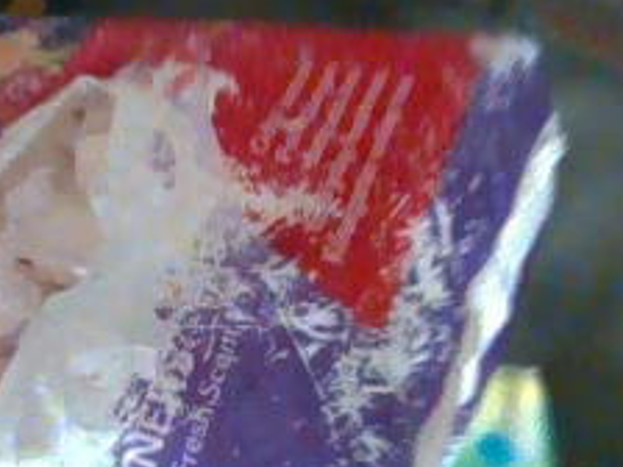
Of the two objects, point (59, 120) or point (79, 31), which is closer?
point (59, 120)

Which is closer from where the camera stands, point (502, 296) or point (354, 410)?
point (354, 410)

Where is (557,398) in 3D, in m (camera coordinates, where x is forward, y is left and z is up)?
(0.224, -0.056, -0.039)

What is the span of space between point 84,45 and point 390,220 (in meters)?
0.07

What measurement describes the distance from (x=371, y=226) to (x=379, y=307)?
12 mm

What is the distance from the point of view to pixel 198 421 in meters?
0.12

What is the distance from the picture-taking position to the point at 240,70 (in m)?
0.15

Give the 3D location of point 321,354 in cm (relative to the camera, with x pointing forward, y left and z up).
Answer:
(12.4, -0.1, -1.6)

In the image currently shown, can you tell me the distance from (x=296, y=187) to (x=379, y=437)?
37mm

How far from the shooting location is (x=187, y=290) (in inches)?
4.93

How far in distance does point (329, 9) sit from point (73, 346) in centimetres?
13.1

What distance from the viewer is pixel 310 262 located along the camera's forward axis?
12.9 centimetres

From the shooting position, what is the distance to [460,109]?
0.14 meters

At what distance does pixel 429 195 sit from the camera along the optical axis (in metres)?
0.14

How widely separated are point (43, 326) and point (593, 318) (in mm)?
145

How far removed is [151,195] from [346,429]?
0.141 ft

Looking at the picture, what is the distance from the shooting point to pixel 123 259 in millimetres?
127

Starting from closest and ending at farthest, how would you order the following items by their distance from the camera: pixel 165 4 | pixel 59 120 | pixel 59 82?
pixel 59 120 < pixel 59 82 < pixel 165 4

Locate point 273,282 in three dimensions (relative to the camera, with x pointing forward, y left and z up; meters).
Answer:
(0.127, 0.006, -0.007)

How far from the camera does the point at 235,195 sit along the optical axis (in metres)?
0.13

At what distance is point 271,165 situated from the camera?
0.446ft

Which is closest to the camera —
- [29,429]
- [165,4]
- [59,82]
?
[29,429]
